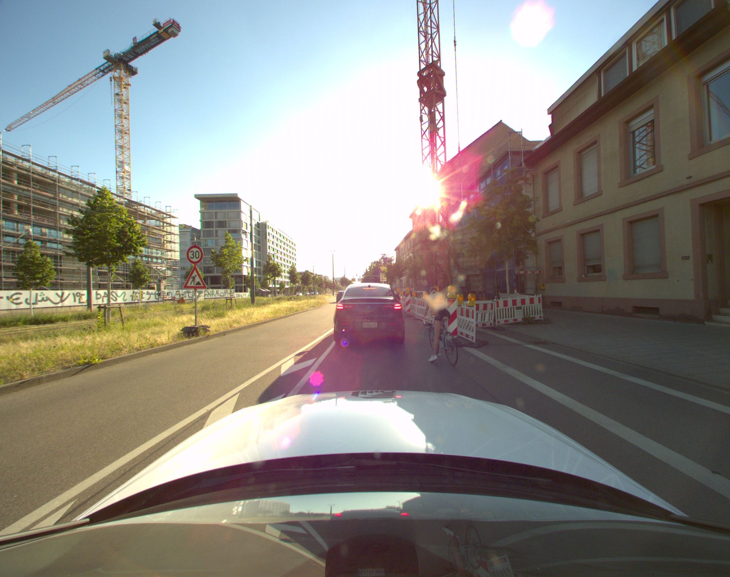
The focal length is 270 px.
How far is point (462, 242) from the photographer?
54.8 ft

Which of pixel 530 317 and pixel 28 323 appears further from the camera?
pixel 28 323

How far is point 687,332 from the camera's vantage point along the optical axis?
23.7ft

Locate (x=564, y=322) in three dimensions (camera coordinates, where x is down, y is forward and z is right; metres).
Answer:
(1.32, 10.29, 7.33)

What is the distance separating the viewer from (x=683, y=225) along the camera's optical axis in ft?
28.2

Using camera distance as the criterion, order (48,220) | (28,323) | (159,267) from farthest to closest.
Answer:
1. (159,267)
2. (48,220)
3. (28,323)

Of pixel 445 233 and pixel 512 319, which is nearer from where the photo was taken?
pixel 512 319

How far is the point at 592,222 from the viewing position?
11.9m

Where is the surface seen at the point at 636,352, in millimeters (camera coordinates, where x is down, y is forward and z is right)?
(1418, 5958, 5809)

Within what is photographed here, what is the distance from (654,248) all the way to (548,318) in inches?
162

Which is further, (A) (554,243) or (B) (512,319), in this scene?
(A) (554,243)

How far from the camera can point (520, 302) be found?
10555 mm

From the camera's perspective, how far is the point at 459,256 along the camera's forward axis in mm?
16904

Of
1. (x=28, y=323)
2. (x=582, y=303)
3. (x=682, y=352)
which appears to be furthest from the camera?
(x=28, y=323)

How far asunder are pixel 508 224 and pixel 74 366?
1501 cm

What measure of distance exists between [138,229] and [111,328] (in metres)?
4.05

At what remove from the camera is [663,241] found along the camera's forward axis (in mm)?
9185

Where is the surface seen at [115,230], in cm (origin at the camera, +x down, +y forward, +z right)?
(-232, 1141, -1063)

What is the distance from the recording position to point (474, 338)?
7968 mm

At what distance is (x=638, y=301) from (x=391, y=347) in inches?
384

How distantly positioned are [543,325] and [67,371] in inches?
508

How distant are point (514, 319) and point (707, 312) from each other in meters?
5.11

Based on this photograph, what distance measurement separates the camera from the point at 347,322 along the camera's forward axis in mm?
7146
